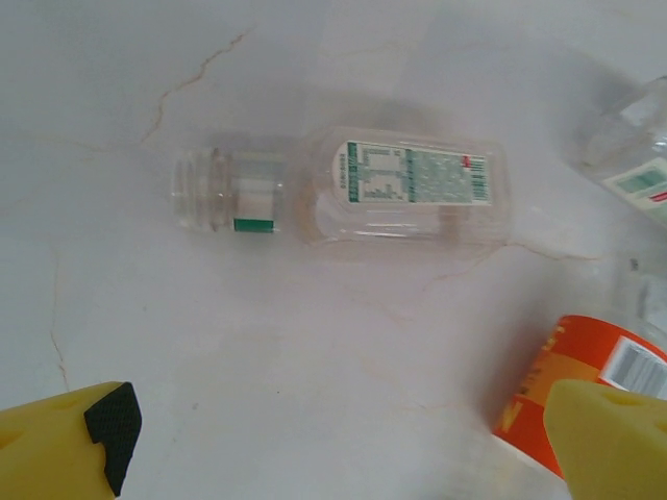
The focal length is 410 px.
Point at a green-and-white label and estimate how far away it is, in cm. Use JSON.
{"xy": [371, 172], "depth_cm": 18.5}
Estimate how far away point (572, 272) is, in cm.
26.0
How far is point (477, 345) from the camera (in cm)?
23.7
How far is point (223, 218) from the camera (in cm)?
19.1
